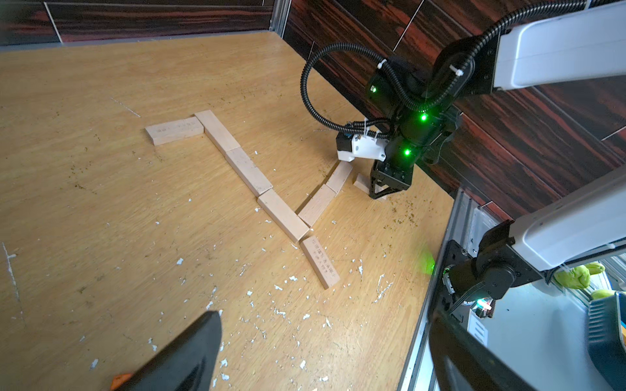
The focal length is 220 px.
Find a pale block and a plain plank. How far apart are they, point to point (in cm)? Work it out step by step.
Pale block: pixel (285, 217), depth ~ 34.6 cm
Plain plank: pixel (168, 132), depth ~ 33.6 cm
Offset across the image ~ 21.8 cm
Depth offset = 34.6 - 33.6 = 1.0 cm
Total distance = sqrt(offset across the image**2 + depth offset**2) = sqrt(21.8**2 + 1.0**2) = 21.8 cm
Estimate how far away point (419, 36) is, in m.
0.520
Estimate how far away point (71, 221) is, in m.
0.245
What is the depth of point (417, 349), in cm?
33.7
